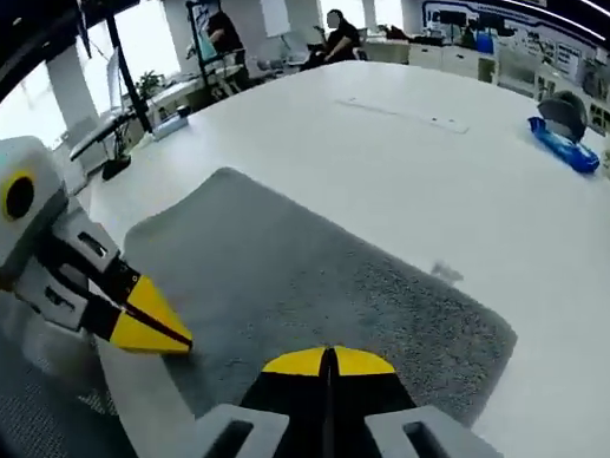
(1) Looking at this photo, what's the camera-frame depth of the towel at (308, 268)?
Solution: It's 7.7 in away.
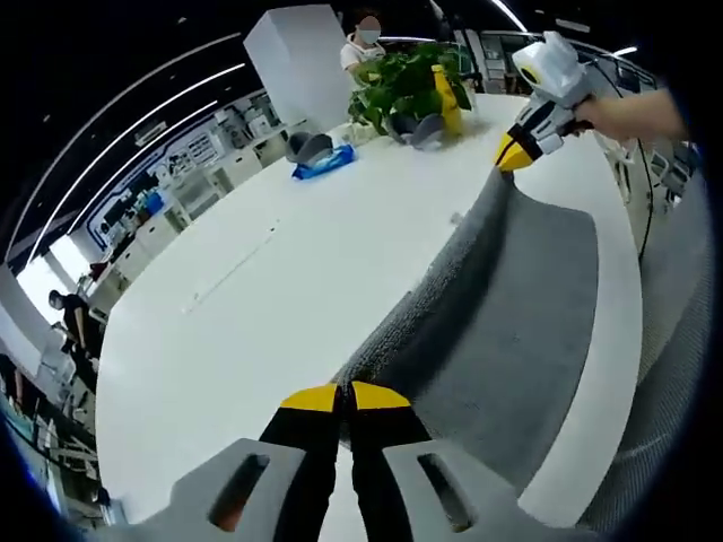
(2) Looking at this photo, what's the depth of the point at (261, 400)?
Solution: It's 8.0 in away.
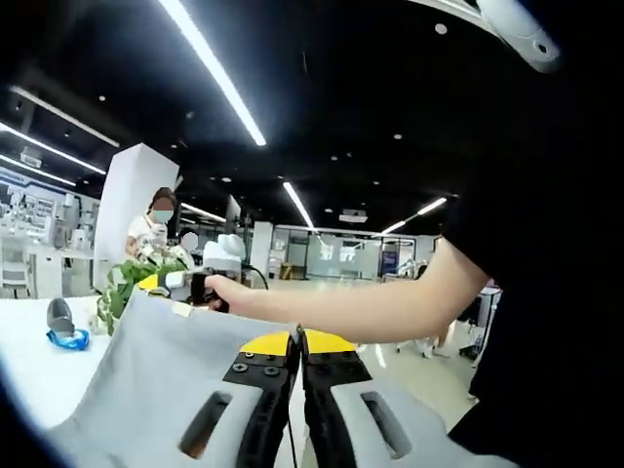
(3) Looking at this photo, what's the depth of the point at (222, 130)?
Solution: It's 101.6 in away.
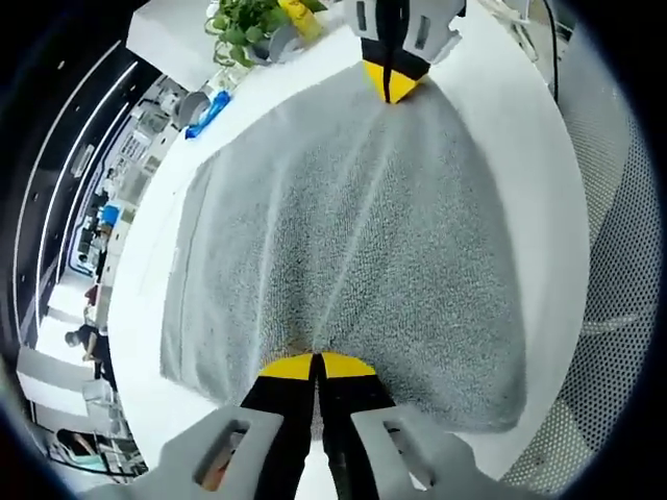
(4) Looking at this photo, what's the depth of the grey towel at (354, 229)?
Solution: It's 5.0 in away.
